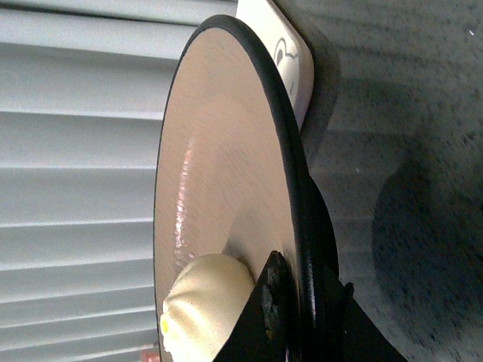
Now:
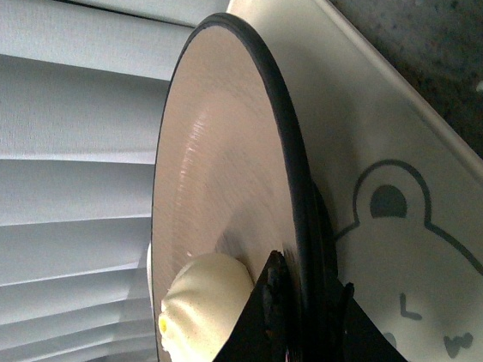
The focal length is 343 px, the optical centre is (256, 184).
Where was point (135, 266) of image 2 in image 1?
hidden
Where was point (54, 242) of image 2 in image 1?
[154, 192]
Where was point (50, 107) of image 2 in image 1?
[154, 83]
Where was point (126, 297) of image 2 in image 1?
hidden
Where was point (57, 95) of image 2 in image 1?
[157, 76]
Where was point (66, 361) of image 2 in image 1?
hidden
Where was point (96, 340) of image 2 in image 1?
hidden
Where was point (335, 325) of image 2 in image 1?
on the gripper
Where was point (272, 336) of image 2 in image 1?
on the gripper
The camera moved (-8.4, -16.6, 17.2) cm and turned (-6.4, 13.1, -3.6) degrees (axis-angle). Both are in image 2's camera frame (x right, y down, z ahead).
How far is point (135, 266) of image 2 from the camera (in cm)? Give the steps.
Match in image 1: hidden, so can't triangulate
Estimated depth ~ 59.5 cm
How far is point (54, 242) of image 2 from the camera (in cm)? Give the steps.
Match in image 1: (154, 192)
Lens distortion: small
Corrected for the turn = (154, 192) rotated by (6.4, -13.1, 3.6) degrees = (61, 142)
Parallax in y = 142 - 242 = -100 px
Pixels from centre = 142 - 184 = -42 px
Depth = (focal length * move down - pixels from centre * move ahead) / parallax = (343 * (-16.6) - (-42) * 17.2) / (-100) = (-5693.8 - (-722.4)) / (-100) = -4971.4 / (-100) = 49.7 cm
